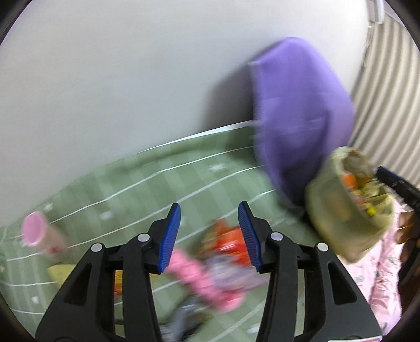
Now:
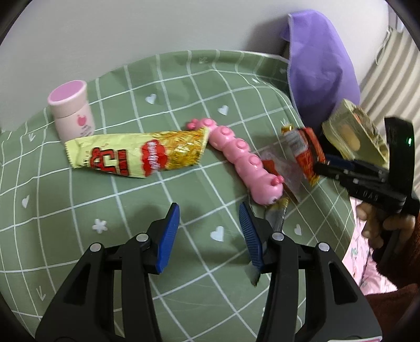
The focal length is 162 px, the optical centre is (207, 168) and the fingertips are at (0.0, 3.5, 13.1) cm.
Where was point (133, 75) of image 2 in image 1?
[83, 193]
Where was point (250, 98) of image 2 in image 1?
[210, 198]
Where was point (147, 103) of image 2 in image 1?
[102, 220]
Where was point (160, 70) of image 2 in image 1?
[107, 184]
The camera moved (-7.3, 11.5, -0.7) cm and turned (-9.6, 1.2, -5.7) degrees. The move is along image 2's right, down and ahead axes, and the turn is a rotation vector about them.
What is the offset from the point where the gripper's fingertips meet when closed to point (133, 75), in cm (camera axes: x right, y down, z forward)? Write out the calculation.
Same point in image 1: (83, 193)
Lens distortion: too large to triangulate
Depth by eye ≈ 18.0 cm
Right of the camera ≈ -10.3 cm
Down from the camera ≈ -12.9 cm
Offset = (right, down, depth) − fingertips = (-10.3, -12.9, 18.0) − (0.0, 3.5, 13.1) = (-10.3, -16.4, 4.9) cm
Would the fingertips close on that exact spot? no
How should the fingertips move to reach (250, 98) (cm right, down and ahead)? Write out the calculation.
Same point in image 1: (210, 198)
Lens distortion: too large to triangulate
Depth by eye ≈ 23.0 cm
Right of the camera ≈ 6.7 cm
Down from the camera ≈ -11.0 cm
Offset = (right, down, depth) − fingertips = (6.7, -11.0, 23.0) − (0.0, 3.5, 13.1) = (6.7, -14.5, 9.9) cm
Would the fingertips close on that exact spot? no
